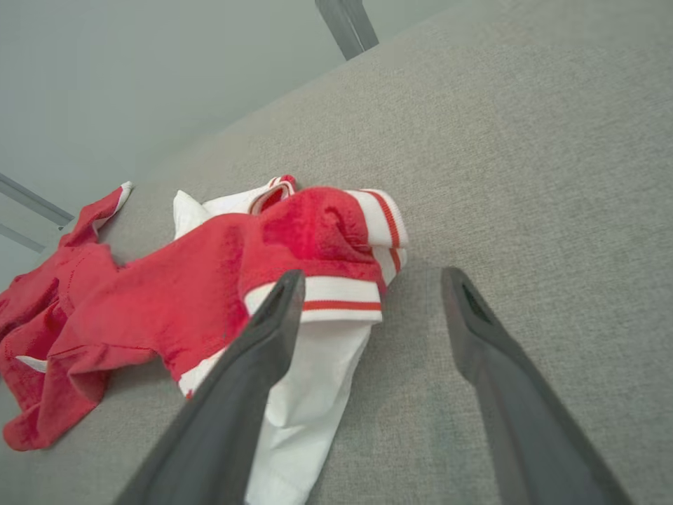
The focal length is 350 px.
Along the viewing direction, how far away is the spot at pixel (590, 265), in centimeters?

15.6 cm

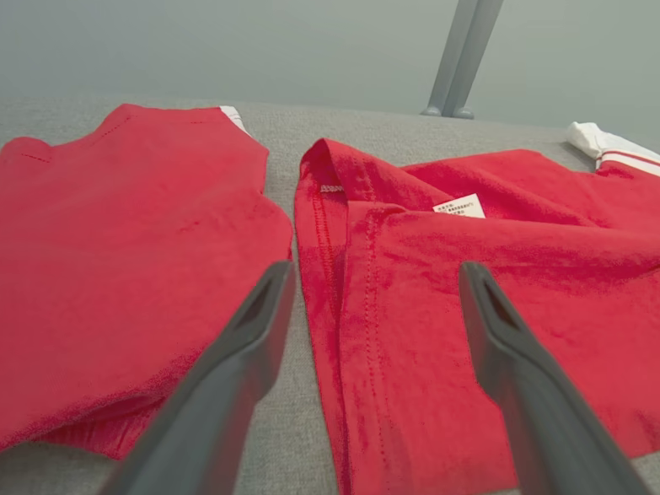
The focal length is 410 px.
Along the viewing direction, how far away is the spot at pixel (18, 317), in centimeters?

14.1 cm

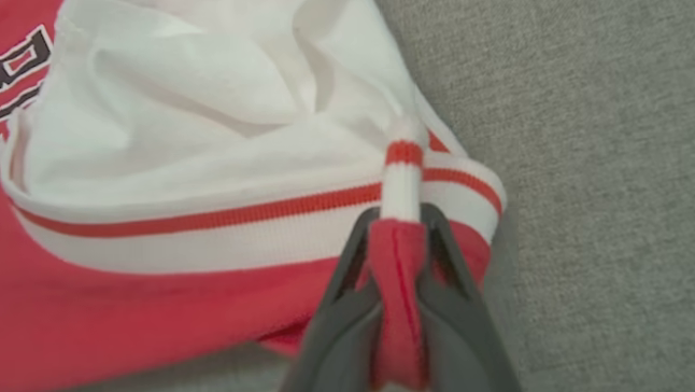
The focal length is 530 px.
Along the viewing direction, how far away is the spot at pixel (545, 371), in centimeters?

11.3 cm

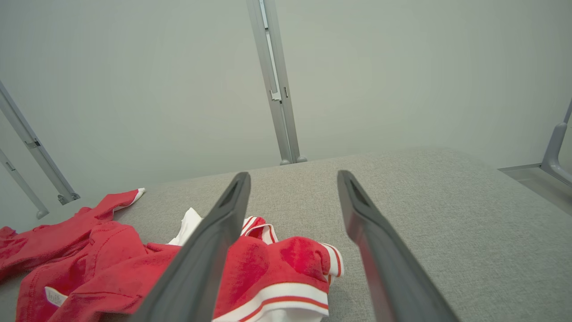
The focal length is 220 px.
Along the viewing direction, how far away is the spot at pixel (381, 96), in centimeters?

73.9 cm

